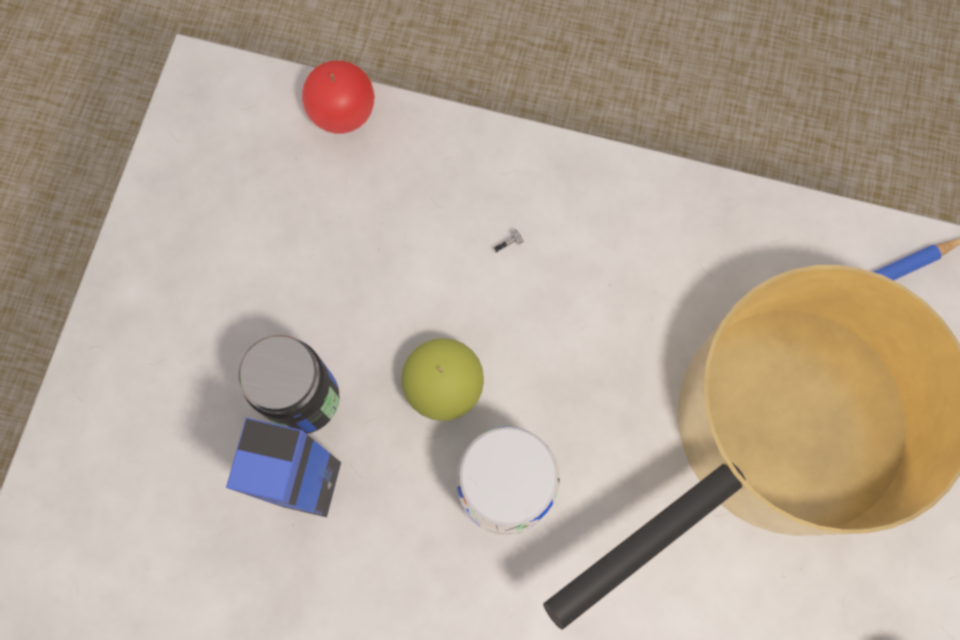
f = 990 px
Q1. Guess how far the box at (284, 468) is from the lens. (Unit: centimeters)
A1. 63.7

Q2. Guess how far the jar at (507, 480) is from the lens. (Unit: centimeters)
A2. 71.0

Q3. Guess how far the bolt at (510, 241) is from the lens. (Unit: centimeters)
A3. 86.5

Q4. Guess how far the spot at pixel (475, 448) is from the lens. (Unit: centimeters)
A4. 71.6

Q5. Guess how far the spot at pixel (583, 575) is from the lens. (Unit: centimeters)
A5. 67.3

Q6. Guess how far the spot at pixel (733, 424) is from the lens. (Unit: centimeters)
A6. 83.0

